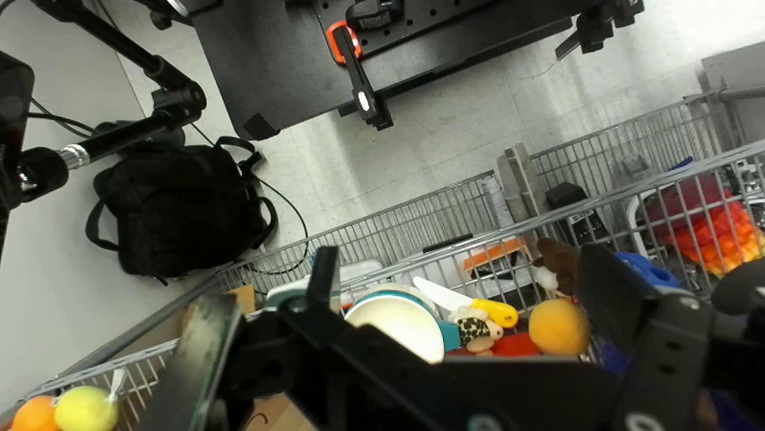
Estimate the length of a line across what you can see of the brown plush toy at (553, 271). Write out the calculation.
Real span ≈ 5.8 cm
Endpoints: (550, 292), (559, 242)
Span in pixels = sqrt((559 - 550)^2 + (292 - 242)^2) = 51 px
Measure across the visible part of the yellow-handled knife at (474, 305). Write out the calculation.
Real span ≈ 12.1 cm
Endpoints: (419, 288), (517, 319)
Span in pixels = sqrt((517 - 419)^2 + (319 - 288)^2) = 103 px
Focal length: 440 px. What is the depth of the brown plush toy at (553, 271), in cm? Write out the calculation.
Depth = focal length * real span / span in pixels = 440 * 5.8 / 51 = 50.0 cm
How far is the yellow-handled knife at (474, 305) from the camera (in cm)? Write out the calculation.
Depth = focal length * real span / span in pixels = 440 * 12.1 / 103 = 51.7 cm
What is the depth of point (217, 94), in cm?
128.9
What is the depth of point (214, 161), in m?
1.18
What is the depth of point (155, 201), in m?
0.95
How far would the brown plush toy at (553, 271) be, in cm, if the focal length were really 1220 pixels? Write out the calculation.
Depth = focal length * real span / span in pixels = 1220 * 5.8 / 51 = 138.7 cm
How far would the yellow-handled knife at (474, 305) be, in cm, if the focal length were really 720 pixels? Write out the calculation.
Depth = focal length * real span / span in pixels = 720 * 12.1 / 103 = 84.6 cm
